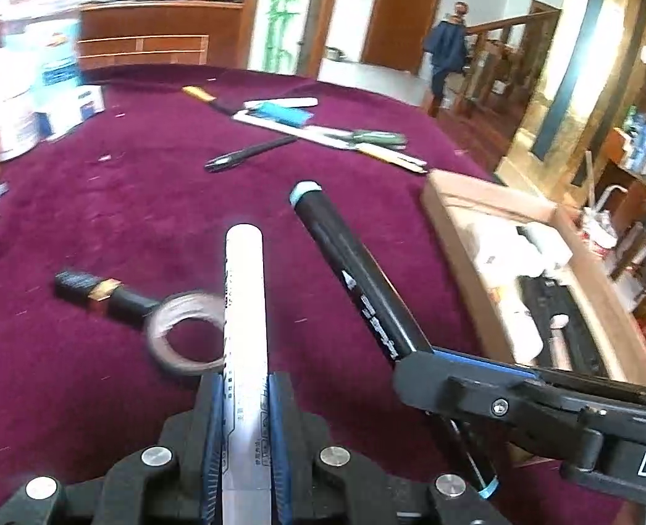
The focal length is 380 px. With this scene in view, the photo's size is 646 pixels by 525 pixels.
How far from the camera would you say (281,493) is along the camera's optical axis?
0.072 metres

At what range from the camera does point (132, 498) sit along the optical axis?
0.185 ft

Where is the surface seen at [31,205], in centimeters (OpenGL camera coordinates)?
(-24.1, 5.3, -25.0)

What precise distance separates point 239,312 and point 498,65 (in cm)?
398.2

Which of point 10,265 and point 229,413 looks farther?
point 10,265

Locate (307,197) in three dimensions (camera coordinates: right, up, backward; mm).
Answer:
(-6, 27, -159)

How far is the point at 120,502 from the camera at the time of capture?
0.054 meters

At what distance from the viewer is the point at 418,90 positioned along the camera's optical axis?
13.719 feet

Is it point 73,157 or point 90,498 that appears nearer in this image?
point 90,498

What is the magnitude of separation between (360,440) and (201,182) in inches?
10.09

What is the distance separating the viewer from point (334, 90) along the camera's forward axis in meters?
0.630

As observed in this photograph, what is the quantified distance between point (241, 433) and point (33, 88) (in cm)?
44.2

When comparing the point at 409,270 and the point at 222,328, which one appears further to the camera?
the point at 409,270

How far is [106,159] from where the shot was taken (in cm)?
32.2

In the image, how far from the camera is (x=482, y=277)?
281mm

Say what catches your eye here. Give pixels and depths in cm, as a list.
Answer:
- cardboard box (459, 199): 41.8 cm
- desk (15, 247): 21.4 cm
- tape roll (180, 331): 21.1 cm

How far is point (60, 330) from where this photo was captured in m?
0.183

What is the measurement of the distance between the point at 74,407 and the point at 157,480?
0.435ft
